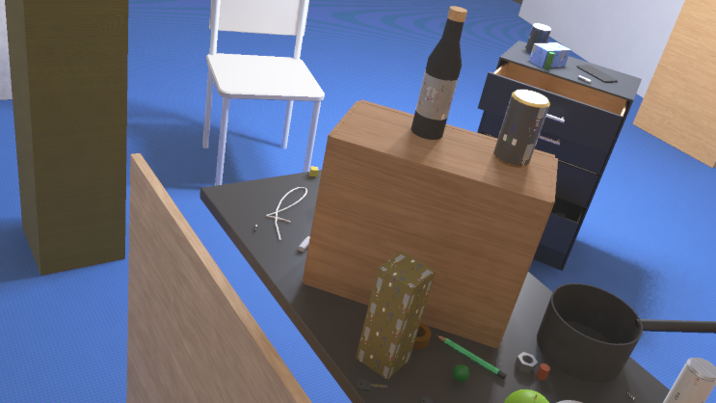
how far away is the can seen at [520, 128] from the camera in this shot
around 1.16 metres

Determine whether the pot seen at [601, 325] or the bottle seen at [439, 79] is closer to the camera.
the bottle

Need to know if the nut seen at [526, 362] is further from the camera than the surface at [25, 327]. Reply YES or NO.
NO

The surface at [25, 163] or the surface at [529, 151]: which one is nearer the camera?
the surface at [529, 151]

